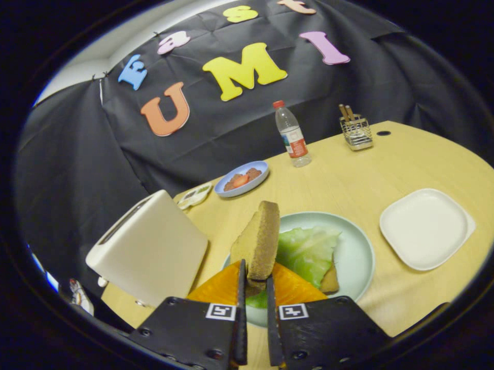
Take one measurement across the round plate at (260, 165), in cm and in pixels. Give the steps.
True span: about 20.9 cm
Edge pixels: (215, 192), (268, 167)
Span in the image = sqrt((268 - 215)^2 + (192 - 167)^2) = 59 px
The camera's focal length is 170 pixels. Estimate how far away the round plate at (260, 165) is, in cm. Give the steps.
Distance = focal length * true span / span in the image = 170 * 20.9 / 59 = 60.2 cm
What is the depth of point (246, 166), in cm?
65.3
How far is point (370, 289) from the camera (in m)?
0.12
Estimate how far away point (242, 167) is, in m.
0.66
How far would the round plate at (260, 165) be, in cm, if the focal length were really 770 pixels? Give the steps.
Distance = focal length * true span / span in the image = 770 * 20.9 / 59 = 272.8 cm
